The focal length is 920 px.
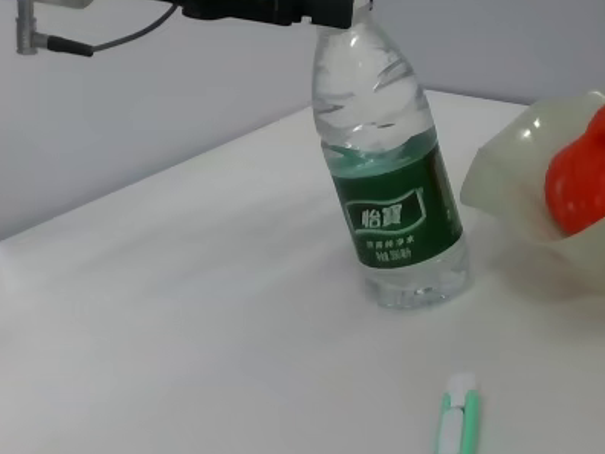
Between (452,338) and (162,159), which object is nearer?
(452,338)

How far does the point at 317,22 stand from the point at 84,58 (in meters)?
0.462

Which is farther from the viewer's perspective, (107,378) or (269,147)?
(269,147)

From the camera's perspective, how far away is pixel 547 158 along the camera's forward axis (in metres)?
0.538

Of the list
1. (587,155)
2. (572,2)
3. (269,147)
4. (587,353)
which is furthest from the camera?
(269,147)

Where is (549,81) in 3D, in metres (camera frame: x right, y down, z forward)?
(0.195, -0.115, 0.717)

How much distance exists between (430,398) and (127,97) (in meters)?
0.548

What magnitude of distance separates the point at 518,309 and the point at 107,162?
0.528 m

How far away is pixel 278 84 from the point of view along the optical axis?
36.96 inches

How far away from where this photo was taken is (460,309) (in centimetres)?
48.2

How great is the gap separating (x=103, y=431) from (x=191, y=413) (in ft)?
0.160

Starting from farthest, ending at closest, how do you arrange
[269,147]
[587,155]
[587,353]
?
[269,147] > [587,155] > [587,353]

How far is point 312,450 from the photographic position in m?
0.414

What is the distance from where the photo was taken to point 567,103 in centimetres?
55.1

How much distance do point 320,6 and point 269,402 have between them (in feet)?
0.636

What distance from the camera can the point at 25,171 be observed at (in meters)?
0.862

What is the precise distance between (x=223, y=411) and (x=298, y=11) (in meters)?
0.200

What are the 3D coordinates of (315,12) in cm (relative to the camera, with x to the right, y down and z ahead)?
(0.6, -10.3, 44.1)

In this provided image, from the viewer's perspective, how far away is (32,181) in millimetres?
867

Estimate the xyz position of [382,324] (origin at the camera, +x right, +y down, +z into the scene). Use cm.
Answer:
(4.3, 5.2, 49.4)

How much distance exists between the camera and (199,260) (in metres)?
0.661

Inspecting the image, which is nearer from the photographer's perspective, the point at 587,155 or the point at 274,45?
the point at 587,155

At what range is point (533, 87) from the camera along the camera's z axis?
0.739 m
